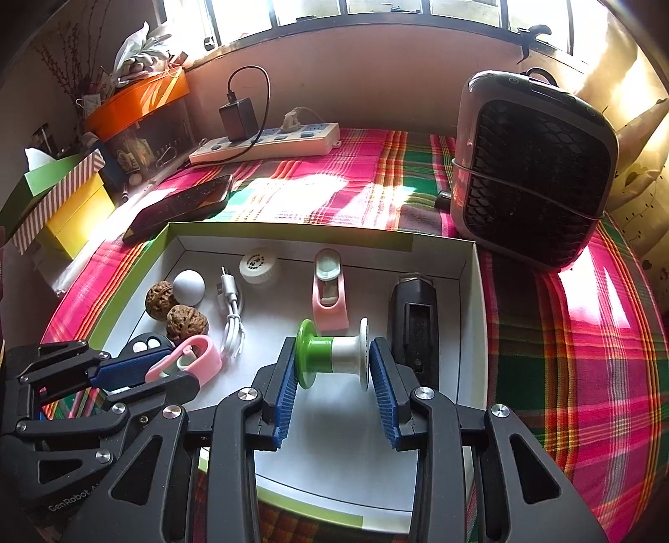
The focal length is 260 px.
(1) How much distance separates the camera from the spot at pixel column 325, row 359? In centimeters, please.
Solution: Roughly 10.4 cm from the viewpoint.
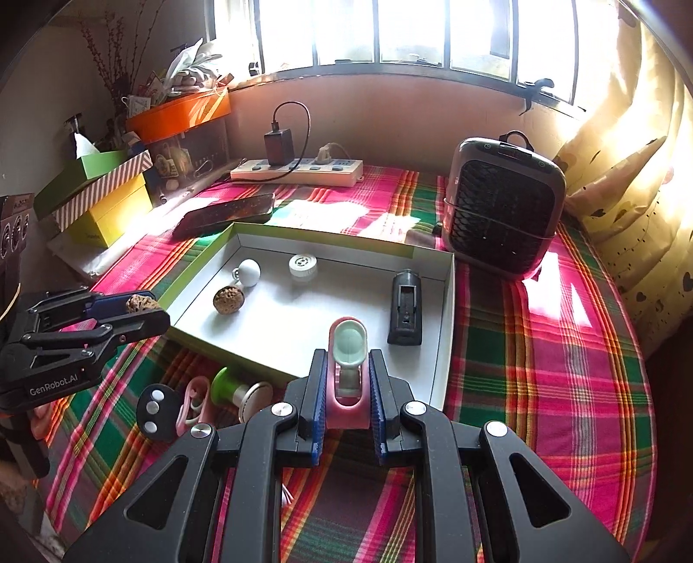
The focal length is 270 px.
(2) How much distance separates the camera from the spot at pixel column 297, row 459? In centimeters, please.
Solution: Roughly 6.5 cm from the viewpoint.
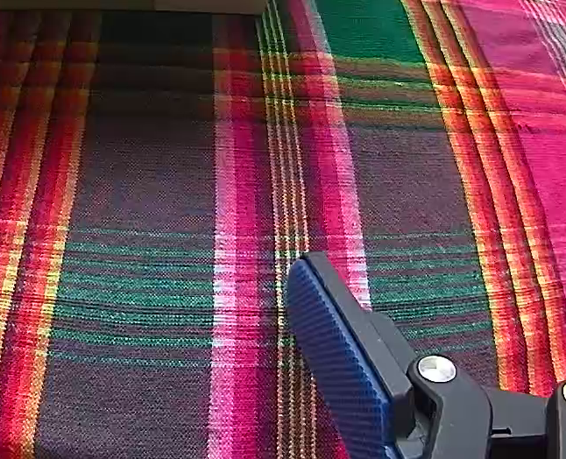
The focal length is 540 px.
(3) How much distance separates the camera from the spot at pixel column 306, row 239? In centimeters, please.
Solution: Roughly 13.9 cm from the viewpoint.
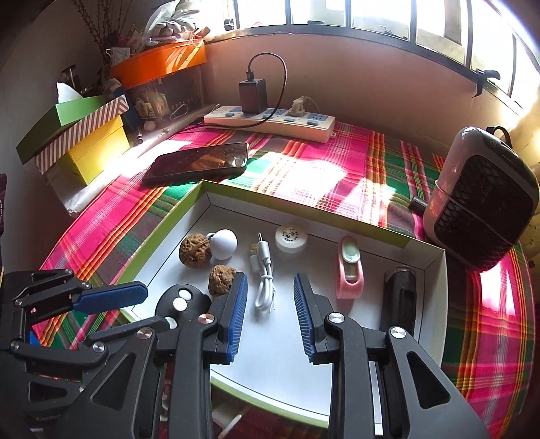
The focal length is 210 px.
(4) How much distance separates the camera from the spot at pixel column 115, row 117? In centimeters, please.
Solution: Roughly 28.4 cm from the viewpoint.
